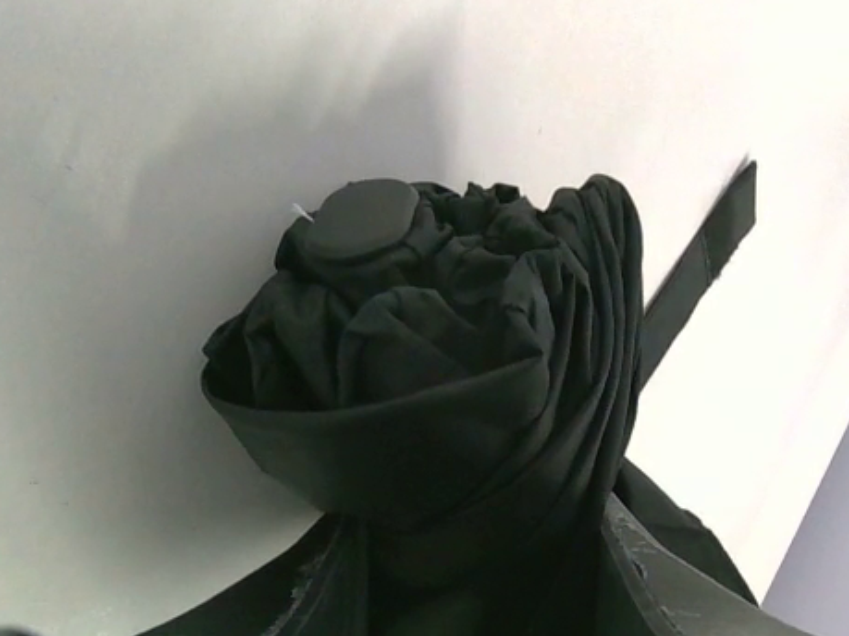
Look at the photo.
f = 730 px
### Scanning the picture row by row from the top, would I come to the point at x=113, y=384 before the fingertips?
yes

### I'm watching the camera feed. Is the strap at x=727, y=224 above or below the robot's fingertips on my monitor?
above

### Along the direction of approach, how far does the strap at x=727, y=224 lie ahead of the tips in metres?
about 0.14 m

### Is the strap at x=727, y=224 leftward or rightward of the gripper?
right

